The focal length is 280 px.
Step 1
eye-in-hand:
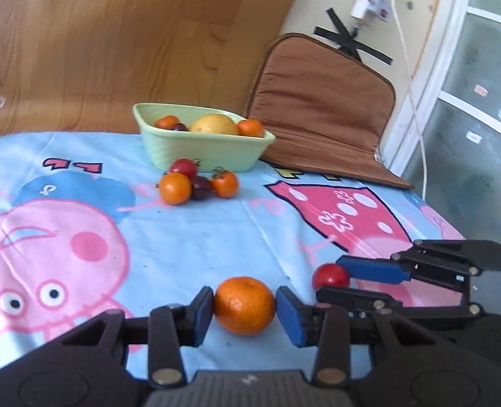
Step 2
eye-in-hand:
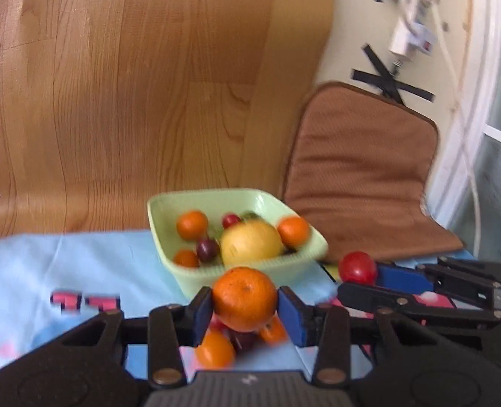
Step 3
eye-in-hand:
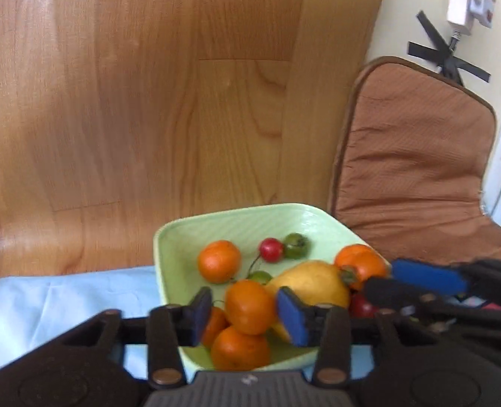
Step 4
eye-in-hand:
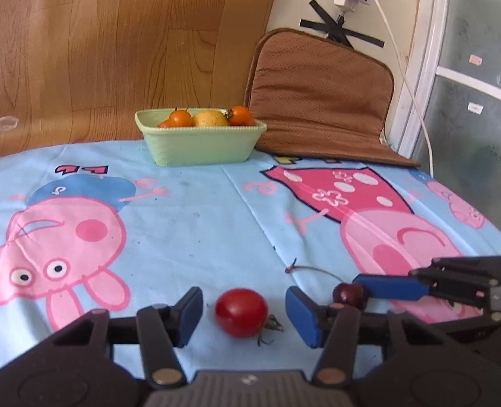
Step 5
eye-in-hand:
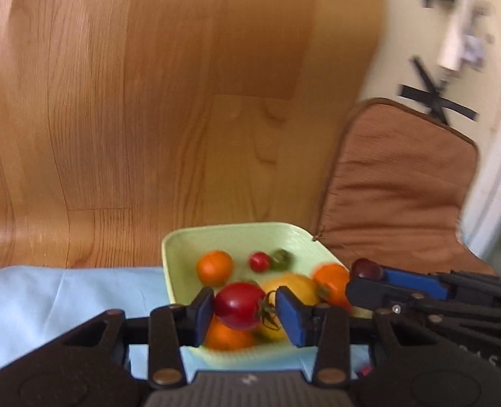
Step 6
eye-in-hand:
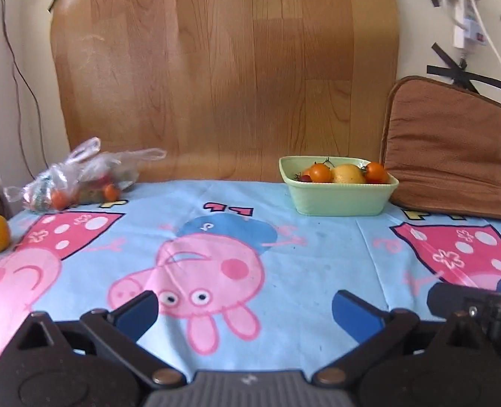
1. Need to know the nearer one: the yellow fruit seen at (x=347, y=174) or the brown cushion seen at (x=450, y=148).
The yellow fruit.
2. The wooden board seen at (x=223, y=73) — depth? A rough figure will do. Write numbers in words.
Fifty centimetres.
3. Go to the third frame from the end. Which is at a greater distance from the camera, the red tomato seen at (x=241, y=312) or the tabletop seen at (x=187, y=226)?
The tabletop.
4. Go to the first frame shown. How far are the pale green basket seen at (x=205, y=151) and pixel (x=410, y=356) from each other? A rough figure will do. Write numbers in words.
Twenty-nine centimetres.
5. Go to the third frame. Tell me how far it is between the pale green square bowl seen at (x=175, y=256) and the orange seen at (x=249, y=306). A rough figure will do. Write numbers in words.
Eleven centimetres.
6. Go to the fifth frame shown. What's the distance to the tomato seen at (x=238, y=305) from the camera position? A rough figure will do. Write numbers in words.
Fourteen centimetres.
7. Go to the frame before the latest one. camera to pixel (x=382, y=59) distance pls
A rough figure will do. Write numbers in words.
Thirty centimetres.
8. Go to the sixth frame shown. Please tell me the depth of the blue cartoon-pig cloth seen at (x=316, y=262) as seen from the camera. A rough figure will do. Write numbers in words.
Twenty-nine centimetres.
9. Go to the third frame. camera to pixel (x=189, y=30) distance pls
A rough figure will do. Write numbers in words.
Twenty centimetres.
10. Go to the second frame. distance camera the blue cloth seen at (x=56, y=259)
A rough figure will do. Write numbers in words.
Twenty-seven centimetres.
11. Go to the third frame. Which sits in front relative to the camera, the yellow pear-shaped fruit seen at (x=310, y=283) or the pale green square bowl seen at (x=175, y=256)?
The yellow pear-shaped fruit.
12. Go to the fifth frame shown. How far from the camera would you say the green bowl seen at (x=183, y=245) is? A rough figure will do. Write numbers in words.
Thirty centimetres.
